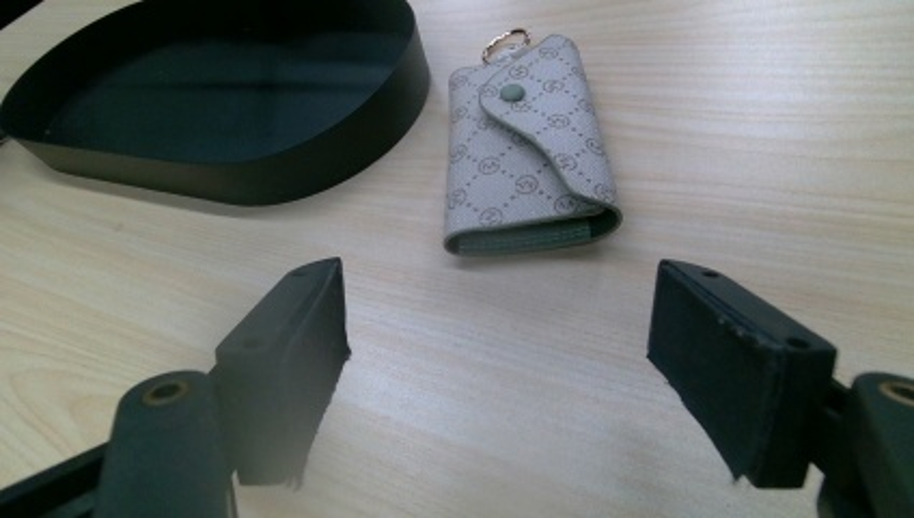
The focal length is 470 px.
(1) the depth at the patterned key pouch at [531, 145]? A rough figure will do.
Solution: About 7 in.
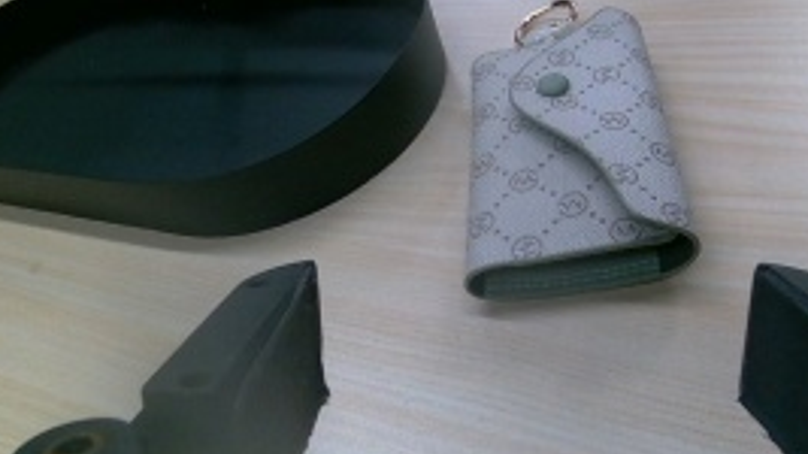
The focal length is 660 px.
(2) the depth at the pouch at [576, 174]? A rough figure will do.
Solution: About 8 in.
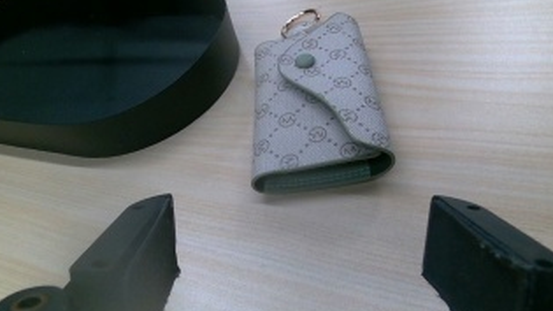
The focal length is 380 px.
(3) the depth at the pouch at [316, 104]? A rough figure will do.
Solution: About 7 in.
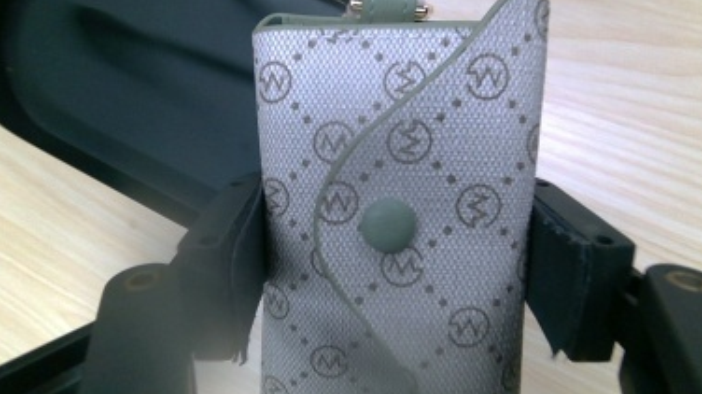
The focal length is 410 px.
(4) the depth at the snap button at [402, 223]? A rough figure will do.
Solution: About 3 in.
